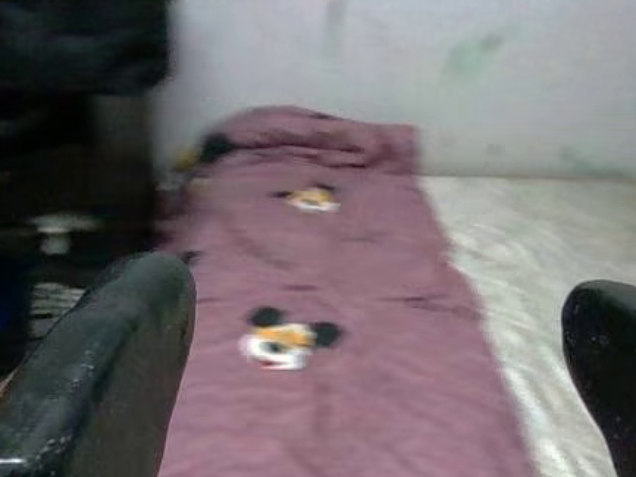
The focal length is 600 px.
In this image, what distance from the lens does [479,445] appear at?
1.926 feet

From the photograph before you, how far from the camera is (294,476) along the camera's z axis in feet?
1.837

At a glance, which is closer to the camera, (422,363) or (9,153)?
(422,363)

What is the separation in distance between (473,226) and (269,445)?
0.697m

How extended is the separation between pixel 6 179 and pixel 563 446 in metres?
0.919

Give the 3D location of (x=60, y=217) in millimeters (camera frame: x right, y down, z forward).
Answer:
(-447, -35, 1056)

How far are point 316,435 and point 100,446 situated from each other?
574 millimetres

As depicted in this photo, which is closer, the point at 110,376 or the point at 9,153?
the point at 110,376

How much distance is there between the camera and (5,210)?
103.1 centimetres

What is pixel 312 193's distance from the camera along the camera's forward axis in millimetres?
1182

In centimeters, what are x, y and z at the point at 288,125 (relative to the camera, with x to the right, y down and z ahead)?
(-6.5, -24.4, 130.4)

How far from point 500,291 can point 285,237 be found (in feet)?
1.181

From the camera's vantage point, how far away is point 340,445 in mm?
594

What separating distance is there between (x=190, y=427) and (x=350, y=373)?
0.632 feet

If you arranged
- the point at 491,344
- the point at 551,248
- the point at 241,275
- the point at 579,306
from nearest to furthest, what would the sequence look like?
the point at 579,306, the point at 491,344, the point at 241,275, the point at 551,248

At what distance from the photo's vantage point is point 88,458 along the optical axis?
6.2cm

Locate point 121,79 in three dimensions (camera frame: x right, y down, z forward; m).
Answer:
(-0.308, -0.247, 0.953)

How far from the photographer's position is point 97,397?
2.52 inches

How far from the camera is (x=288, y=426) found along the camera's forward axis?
2.047ft

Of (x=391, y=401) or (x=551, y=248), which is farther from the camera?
(x=551, y=248)

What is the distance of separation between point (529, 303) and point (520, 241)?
9.11 inches

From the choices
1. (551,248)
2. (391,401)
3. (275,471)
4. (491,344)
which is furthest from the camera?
(551,248)

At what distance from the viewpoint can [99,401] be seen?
0.209ft
